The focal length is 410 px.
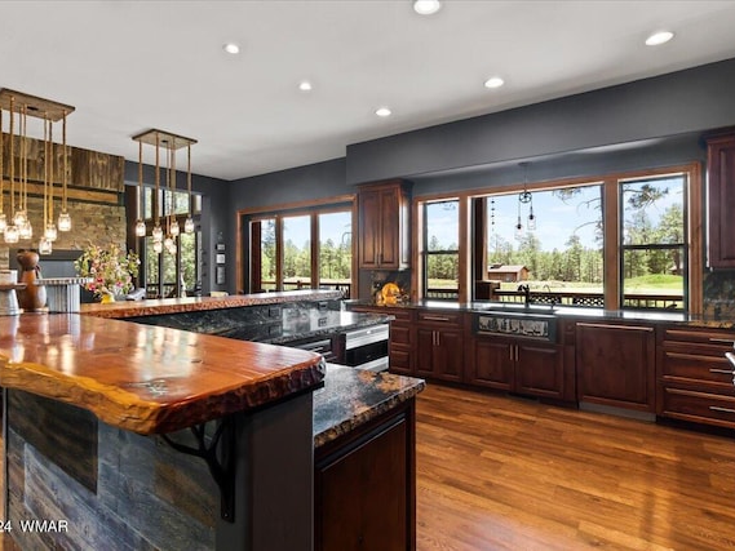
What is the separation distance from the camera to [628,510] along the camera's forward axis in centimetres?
222

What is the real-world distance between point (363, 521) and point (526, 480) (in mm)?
1727

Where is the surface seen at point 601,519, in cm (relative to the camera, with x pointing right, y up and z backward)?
(125, -130, -215)

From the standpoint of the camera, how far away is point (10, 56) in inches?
123

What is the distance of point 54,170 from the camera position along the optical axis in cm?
529

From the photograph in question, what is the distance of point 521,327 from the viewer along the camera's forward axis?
4.04 m

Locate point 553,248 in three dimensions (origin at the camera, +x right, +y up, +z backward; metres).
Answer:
(2.17, 0.32, -4.71)

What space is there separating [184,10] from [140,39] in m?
0.55

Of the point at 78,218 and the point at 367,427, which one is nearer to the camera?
the point at 367,427

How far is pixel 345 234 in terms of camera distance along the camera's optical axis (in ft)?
20.7

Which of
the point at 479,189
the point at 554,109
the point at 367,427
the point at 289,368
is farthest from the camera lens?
the point at 479,189

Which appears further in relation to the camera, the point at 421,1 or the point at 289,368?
the point at 421,1

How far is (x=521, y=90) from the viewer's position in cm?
371

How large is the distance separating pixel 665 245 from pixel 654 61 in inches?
68.0

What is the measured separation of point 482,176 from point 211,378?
4.67 m

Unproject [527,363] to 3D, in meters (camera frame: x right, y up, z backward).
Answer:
(1.60, -0.88, -4.03)

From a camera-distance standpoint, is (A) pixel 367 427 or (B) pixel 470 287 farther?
(B) pixel 470 287

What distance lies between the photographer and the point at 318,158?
243 inches

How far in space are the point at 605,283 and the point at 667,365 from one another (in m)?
1.08

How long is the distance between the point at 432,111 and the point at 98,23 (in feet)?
9.43

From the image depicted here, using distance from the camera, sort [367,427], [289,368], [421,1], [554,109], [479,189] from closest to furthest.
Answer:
[289,368], [367,427], [421,1], [554,109], [479,189]

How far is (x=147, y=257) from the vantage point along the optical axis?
9.33m

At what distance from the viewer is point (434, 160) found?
184 inches
